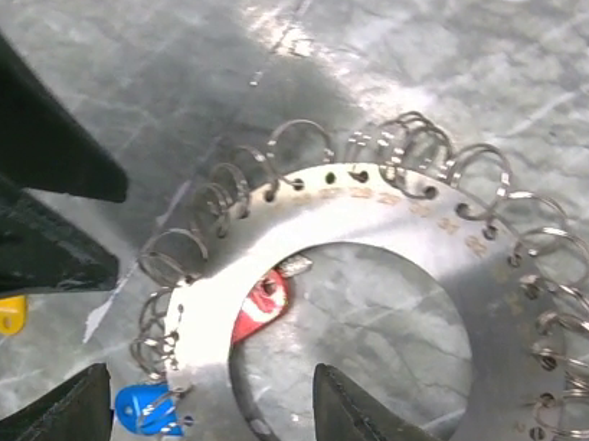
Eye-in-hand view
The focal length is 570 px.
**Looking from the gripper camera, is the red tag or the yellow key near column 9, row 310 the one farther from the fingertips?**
yellow key

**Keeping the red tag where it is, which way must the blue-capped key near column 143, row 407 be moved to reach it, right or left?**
right

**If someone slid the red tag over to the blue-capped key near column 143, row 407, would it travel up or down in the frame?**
down

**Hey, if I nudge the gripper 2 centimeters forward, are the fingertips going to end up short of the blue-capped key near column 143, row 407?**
yes

